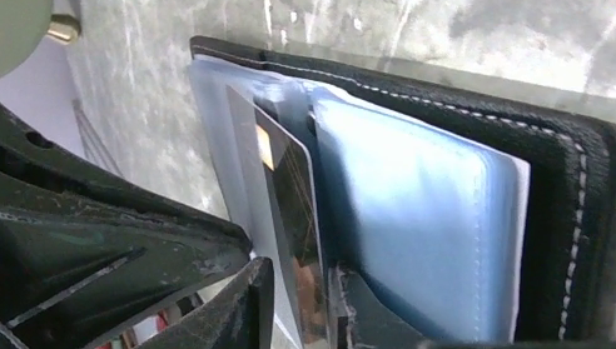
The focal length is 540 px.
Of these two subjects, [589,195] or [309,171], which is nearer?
[589,195]

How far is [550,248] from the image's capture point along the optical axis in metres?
0.083

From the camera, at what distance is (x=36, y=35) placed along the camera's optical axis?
42.8cm

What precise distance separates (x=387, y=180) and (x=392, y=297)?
0.030 m

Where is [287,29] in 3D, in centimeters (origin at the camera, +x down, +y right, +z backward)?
(-3.9, -0.5, -14.8)

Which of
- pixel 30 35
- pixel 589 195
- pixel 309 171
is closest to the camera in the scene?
pixel 589 195

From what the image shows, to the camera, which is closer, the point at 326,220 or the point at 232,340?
the point at 232,340

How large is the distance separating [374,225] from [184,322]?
46 mm

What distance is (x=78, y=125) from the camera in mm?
677

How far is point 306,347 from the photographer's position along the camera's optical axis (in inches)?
7.04

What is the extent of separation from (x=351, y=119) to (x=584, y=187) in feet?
0.173

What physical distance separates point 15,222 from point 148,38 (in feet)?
0.466

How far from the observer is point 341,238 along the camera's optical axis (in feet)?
0.458

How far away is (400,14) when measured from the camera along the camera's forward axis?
0.350 feet

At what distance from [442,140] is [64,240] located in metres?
0.135

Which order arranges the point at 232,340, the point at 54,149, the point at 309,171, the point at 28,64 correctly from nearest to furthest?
the point at 232,340 → the point at 309,171 → the point at 54,149 → the point at 28,64

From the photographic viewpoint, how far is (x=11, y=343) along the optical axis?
178mm

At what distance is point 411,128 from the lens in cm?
9.9

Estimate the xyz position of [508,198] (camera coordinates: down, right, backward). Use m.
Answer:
(0.004, 0.031, -0.083)

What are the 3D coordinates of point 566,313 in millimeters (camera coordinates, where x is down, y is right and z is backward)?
(22, 41, -83)

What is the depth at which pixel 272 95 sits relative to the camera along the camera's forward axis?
0.144m

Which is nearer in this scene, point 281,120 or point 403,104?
point 403,104

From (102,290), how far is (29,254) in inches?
1.03
